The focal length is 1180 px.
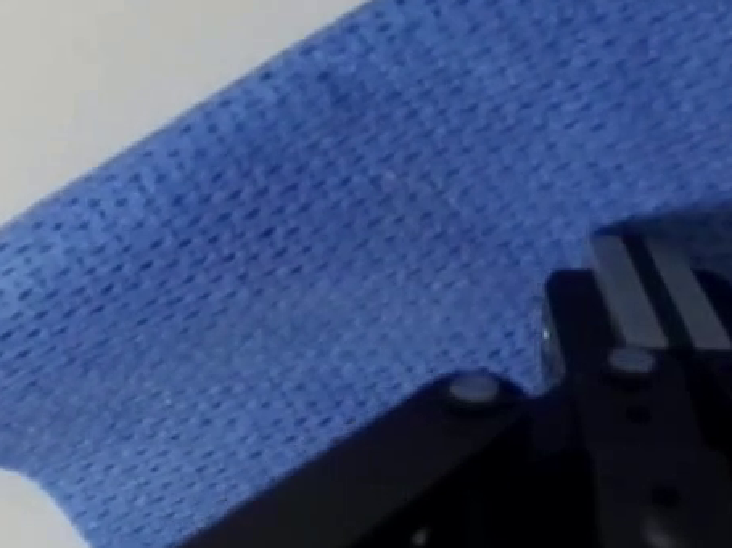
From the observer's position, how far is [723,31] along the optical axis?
15.1 cm

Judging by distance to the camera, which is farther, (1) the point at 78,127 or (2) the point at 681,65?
(1) the point at 78,127

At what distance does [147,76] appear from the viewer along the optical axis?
0.556 ft

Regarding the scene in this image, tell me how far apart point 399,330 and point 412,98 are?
40 millimetres

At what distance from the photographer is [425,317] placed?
0.180 meters

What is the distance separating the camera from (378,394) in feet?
0.627

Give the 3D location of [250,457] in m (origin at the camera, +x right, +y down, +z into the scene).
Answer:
(-0.019, 0.030, 0.199)

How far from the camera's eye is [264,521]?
0.332 ft

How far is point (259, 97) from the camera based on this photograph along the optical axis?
161 mm

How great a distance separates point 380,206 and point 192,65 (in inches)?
1.32

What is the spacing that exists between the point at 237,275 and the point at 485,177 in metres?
0.039

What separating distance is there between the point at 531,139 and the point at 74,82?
66 mm

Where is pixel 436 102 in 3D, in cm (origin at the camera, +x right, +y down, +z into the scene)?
(1.0, -2.3, 15.9)

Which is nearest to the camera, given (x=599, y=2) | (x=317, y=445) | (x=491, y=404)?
(x=491, y=404)

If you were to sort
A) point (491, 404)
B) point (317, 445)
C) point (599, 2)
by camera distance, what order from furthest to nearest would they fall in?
point (317, 445), point (599, 2), point (491, 404)

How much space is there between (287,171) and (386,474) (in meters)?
0.067

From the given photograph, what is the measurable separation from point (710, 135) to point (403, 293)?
0.165 feet

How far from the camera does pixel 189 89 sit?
6.71 inches

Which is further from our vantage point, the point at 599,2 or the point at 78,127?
the point at 78,127

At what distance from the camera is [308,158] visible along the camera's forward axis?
0.164m

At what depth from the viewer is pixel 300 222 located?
0.553 feet

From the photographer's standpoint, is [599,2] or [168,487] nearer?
[599,2]

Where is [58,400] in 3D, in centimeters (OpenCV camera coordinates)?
(-4.7, 1.9, 18.7)
